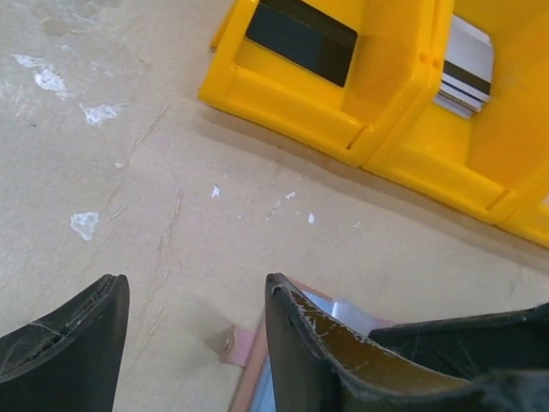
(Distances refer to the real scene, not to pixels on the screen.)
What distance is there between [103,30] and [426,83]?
20.4cm

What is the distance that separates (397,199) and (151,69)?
0.665 feet

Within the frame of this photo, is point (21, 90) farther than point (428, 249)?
No

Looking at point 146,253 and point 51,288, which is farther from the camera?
point 146,253

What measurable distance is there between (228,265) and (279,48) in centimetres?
16.2

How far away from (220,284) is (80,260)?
8.6 centimetres

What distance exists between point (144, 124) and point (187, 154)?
3.3cm

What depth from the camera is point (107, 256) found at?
260 mm

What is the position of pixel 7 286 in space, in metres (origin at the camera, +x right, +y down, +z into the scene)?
(-0.146, 0.044, 0.234)

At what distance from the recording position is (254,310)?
0.294 metres

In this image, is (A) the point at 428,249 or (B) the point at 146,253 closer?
(B) the point at 146,253

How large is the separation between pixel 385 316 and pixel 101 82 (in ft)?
0.819

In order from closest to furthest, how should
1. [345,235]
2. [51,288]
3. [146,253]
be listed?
[51,288], [146,253], [345,235]

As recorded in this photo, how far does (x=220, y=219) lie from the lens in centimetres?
29.5

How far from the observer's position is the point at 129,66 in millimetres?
288

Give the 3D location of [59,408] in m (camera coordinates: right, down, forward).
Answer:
(-0.038, 0.036, 0.076)

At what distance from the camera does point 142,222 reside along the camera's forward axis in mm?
273

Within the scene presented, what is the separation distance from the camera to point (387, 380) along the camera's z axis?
0.226ft

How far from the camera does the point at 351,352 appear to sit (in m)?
0.085

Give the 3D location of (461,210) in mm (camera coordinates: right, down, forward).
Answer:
(134, 4, 351)

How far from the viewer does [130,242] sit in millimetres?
268

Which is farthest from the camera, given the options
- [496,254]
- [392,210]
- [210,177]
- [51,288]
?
[496,254]

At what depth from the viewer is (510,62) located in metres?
0.390
